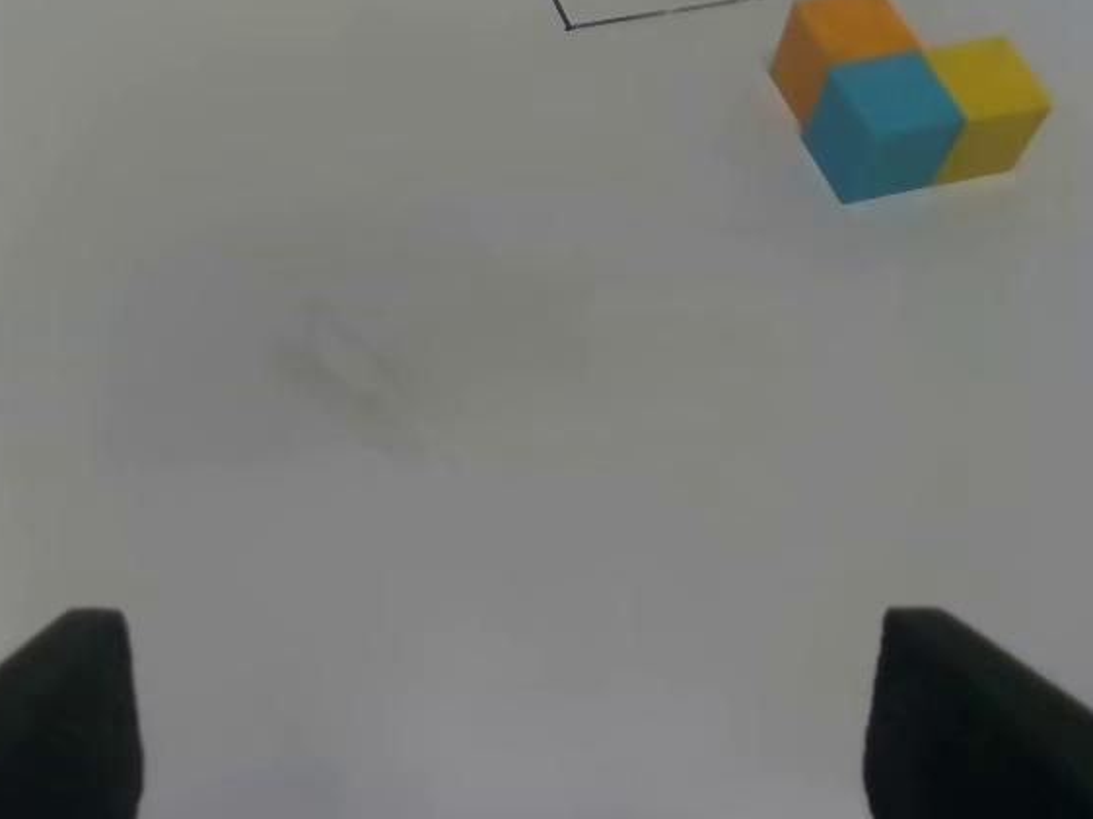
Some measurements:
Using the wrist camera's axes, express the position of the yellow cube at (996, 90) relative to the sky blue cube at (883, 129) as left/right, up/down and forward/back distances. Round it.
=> 2 in right, 1 in up and 0 in forward
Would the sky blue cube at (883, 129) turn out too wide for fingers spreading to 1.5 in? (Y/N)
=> Y
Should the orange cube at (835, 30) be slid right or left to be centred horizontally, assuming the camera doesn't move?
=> left
